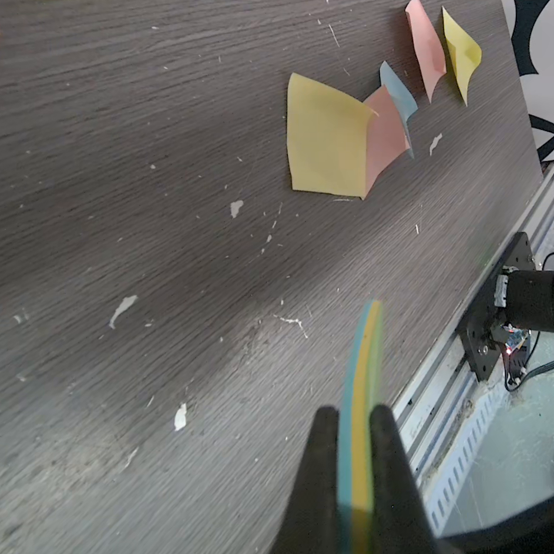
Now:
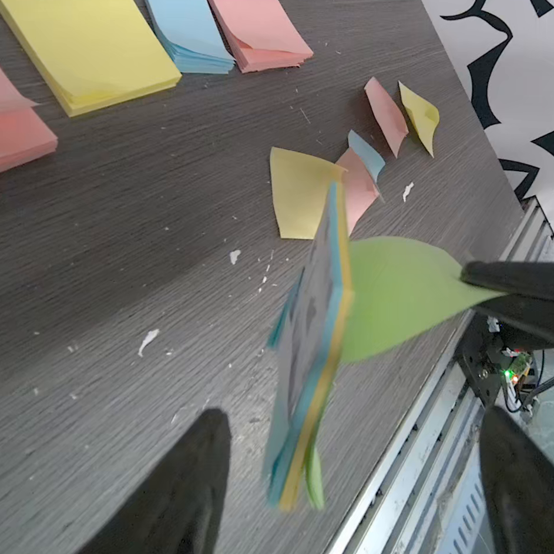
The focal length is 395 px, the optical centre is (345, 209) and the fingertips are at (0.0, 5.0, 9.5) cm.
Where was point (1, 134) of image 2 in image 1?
out of view
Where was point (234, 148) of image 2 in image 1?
[245, 68]
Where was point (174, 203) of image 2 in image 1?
[164, 134]
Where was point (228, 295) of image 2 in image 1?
[225, 256]
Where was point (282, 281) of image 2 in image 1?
[289, 241]
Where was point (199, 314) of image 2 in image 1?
[188, 278]
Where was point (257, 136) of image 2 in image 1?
[274, 55]
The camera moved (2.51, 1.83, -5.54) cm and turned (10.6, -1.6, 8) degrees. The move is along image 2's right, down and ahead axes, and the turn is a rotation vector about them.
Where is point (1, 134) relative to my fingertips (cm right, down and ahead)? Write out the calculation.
Match in image 1: out of view, so can't triangulate
Estimated depth ≈ 19.2 cm
Right of the camera ≈ -16.8 cm
Down from the camera ≈ -3.4 cm
From the fingertips = (right, down, depth) - fingertips = (-16.8, -3.4, 19.2) - (0.0, 5.0, 9.5) = (-16.8, -8.4, 9.7) cm
Between the fingers? no
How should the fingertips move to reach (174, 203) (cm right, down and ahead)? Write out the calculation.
Match in image 1: (164, 134)
Lens distortion: small, but non-square pixels can throw off triangulation
Estimated depth ≈ 26.2 cm
Right of the camera = (x - centre x) * depth / focal length = (174 - 345) * 26.2 / 395 = -11.3 cm
Down from the camera = (y - centre y) * depth / focal length = (203 - 209) * 26.2 / 395 = -0.4 cm
From the fingertips = (right, down, depth) - fingertips = (-11.3, -0.4, 26.2) - (0.0, 5.0, 9.5) = (-11.3, -5.4, 16.7) cm
Between the fingers? no
